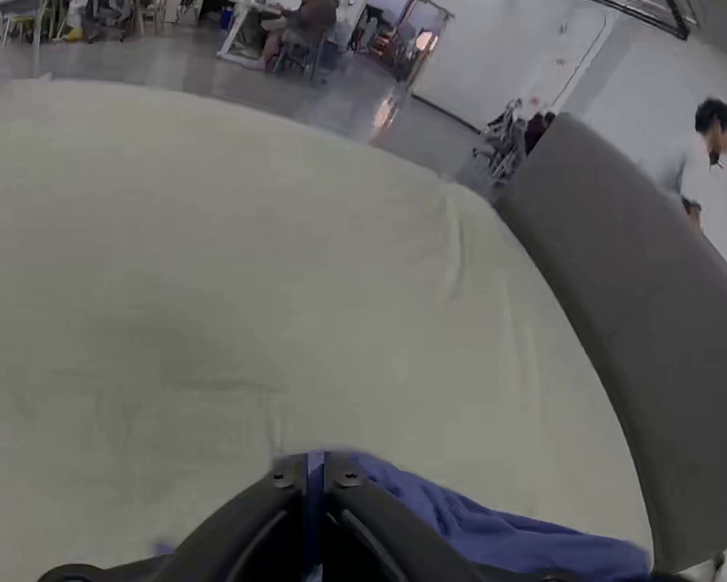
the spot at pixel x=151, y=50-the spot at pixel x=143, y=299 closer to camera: spot at pixel x=143, y=299
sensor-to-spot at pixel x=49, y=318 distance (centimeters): 26.7
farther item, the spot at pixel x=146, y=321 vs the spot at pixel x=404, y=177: spot at pixel x=404, y=177
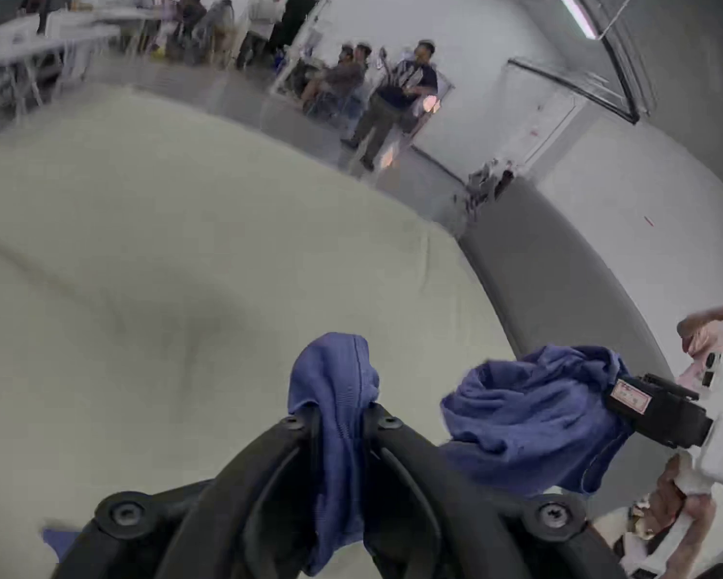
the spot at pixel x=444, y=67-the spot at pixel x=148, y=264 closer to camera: spot at pixel x=148, y=264
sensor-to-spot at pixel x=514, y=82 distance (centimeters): 536.0
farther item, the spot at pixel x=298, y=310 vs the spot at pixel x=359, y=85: spot at pixel x=359, y=85
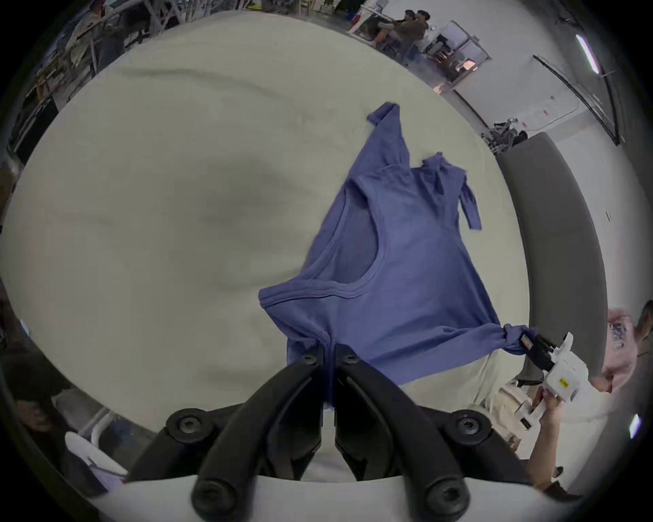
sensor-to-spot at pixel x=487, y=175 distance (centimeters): 61.7
